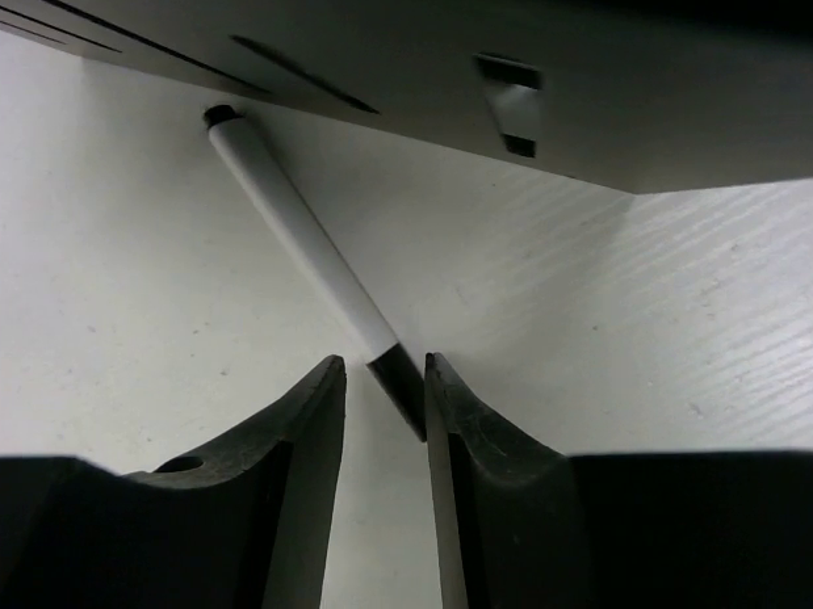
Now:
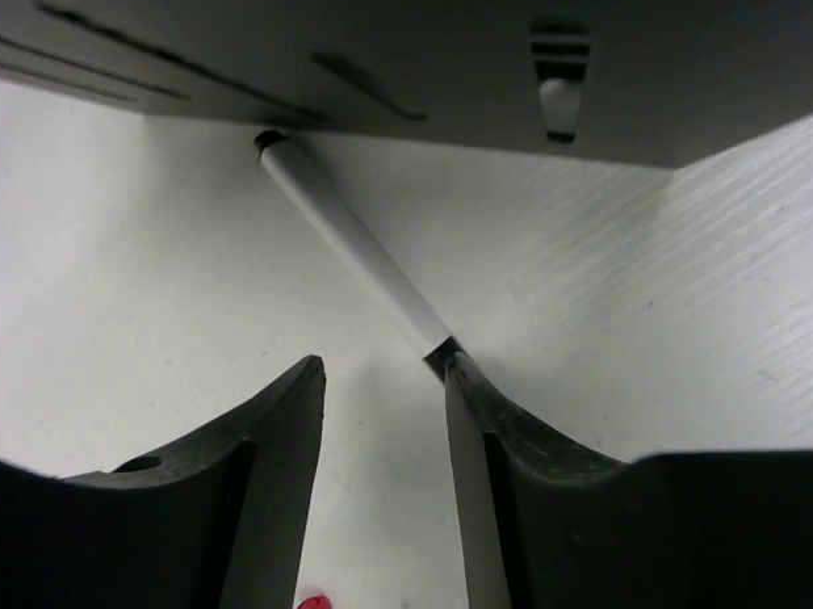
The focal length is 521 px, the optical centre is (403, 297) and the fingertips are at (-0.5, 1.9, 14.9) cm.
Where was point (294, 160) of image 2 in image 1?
[245, 144]
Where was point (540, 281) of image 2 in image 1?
[488, 291]
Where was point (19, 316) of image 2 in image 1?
out of view
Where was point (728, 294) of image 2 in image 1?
[672, 326]
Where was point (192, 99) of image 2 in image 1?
[123, 52]
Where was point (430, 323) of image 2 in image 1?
[378, 327]
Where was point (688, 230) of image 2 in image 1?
[642, 257]
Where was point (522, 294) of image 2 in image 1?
[468, 303]
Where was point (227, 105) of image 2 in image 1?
[165, 65]
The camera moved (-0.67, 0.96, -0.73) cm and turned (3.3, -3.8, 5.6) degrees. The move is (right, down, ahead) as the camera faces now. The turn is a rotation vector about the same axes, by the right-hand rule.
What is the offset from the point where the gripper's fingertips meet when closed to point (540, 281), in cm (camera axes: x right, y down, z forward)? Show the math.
In image 1: (488, 291)
Lens distortion: small
Without the rotation = (488, 291) rotated by (-3.3, 3.8, -5.6) degrees = (524, 311)
Disparity in y = 311 - 281 = 30 px
Pixels from centre = 311 - 297 = 14 px
Depth = (focal length × move down - pixels from centre × move ahead) / disparity = (521 × 0.96 - 14 × (-0.73)) / 30 = (500.16 - (-10.22)) / 30 = 510.38 / 30 = 17.0 cm
Right of the camera = (x - centre x) × depth / focal length = (540 - 403) × 17.0 / 521 = 4.5 cm
Down from the camera = (y - centre y) × depth / focal length = (281 - 297) × 17.0 / 521 = -0.5 cm
From the fingertips = (right, down, depth) - fingertips = (4.5, -0.5, 17.0) - (-0.5, 1.9, 14.9) = (5.0, -2.4, 2.1) cm
Would closing now pinch that exact spot? no
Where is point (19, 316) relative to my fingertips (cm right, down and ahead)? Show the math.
In image 1: out of view, so can't triangulate
Estimated depth ≈ 23.1 cm
Right of the camera ≈ -17.3 cm
Down from the camera ≈ 0.9 cm
From the fingertips = (right, down, depth) - fingertips = (-17.3, 0.9, 23.1) - (-0.5, 1.9, 14.9) = (-16.8, -1.0, 8.2) cm
Would closing now pinch that exact spot? no
